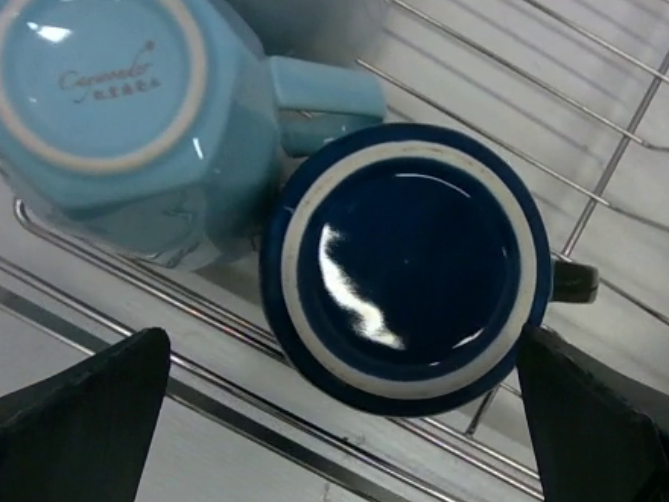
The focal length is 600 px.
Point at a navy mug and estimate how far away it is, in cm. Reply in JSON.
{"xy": [409, 266], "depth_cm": 15.9}
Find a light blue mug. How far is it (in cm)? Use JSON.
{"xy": [122, 96], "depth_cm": 12.9}
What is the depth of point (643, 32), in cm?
28.1
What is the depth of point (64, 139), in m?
0.13
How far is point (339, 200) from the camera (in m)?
0.16
